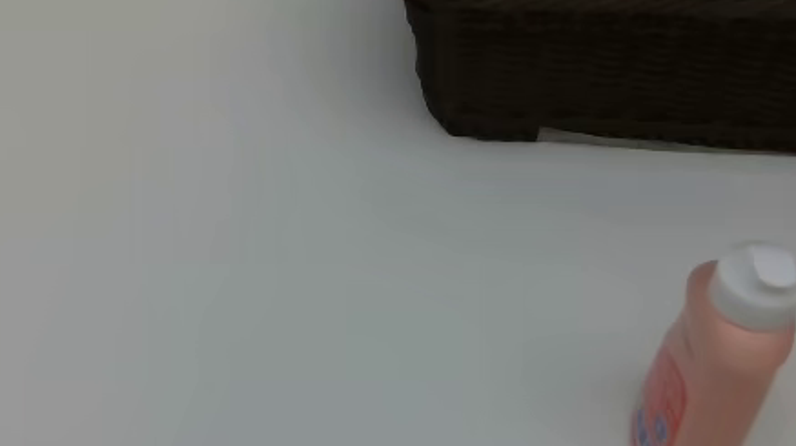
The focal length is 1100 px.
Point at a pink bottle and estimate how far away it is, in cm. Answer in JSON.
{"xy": [724, 350], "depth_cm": 34.2}
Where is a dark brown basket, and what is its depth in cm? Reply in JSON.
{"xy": [547, 24], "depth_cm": 46.1}
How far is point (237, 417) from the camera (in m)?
0.434
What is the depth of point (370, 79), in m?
0.563
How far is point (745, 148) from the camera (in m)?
0.525
